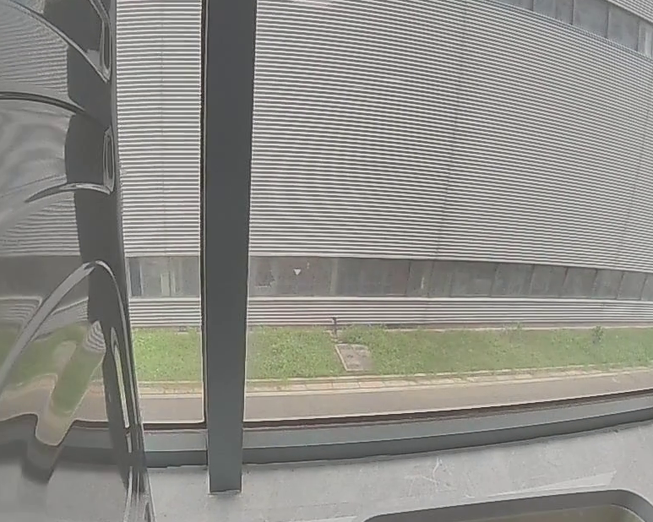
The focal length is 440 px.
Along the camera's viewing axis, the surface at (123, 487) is 0.31 meters out.
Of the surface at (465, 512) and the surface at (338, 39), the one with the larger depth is the surface at (338, 39).
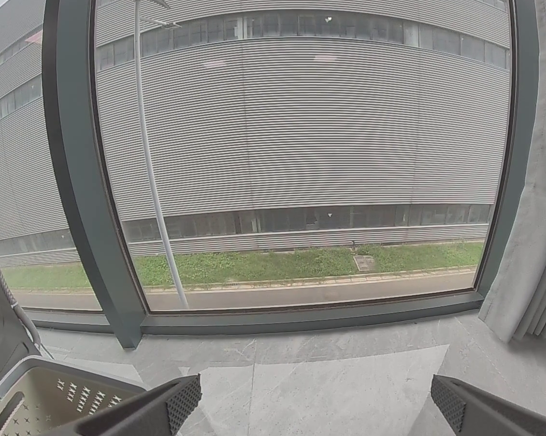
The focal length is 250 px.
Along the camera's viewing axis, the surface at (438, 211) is 0.79 meters out.
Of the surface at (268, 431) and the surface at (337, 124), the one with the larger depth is the surface at (337, 124).
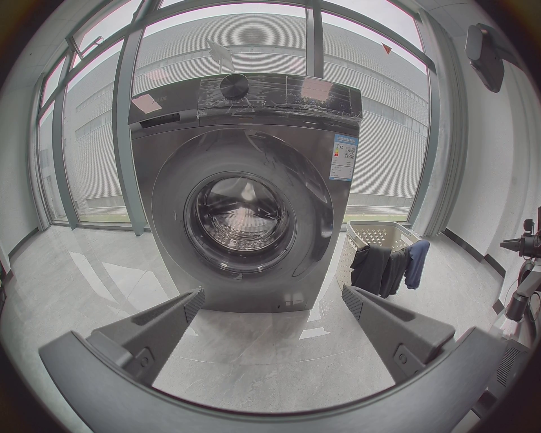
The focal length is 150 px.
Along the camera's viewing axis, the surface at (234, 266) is 0.44 meters out.
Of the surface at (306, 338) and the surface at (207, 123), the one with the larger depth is the surface at (306, 338).
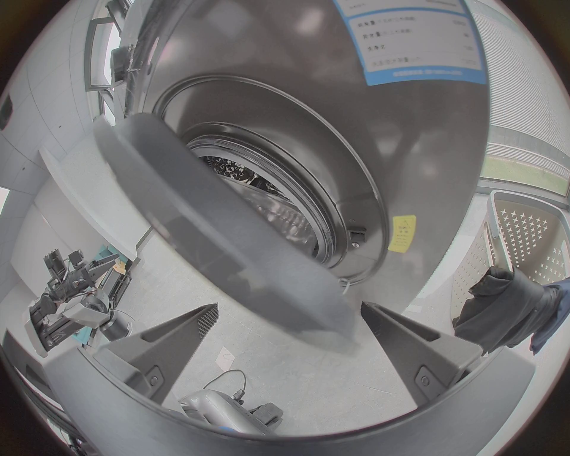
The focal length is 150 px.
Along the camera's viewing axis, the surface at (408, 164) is 0.07 meters out.
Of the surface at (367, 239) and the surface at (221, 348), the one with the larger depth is the surface at (221, 348).
